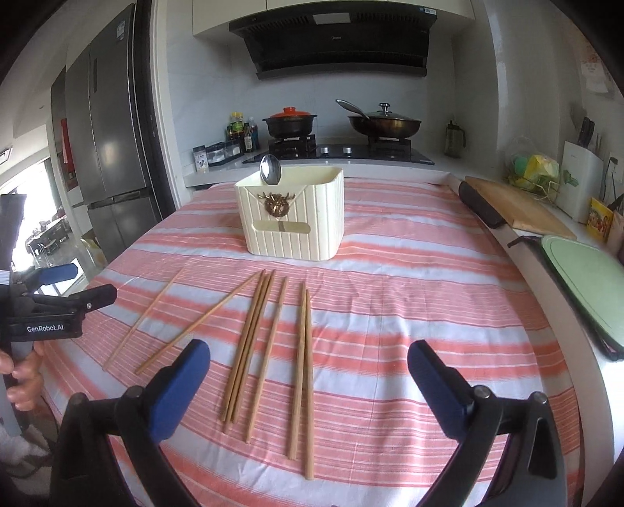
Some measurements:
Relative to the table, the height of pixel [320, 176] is 10.0 cm.
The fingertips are 10.5 cm off the table.
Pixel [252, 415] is 0.0 cm above the table.
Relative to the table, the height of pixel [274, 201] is 9.7 cm.
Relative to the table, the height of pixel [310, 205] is 9.0 cm.
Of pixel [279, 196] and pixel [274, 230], pixel [279, 196] is higher.
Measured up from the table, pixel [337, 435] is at 0.0 cm.
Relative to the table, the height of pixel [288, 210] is 8.1 cm.
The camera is 21.1 cm above the table.
